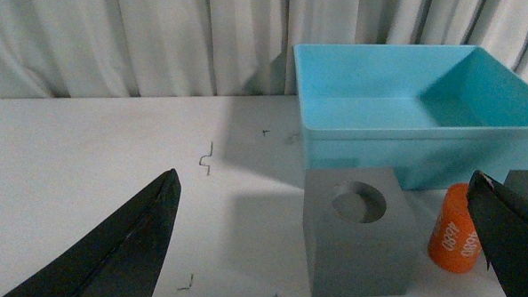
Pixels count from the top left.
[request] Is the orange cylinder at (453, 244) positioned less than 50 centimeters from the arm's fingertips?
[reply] yep
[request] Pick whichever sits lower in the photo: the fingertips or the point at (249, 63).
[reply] the fingertips
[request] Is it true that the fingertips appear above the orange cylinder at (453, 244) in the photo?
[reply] yep
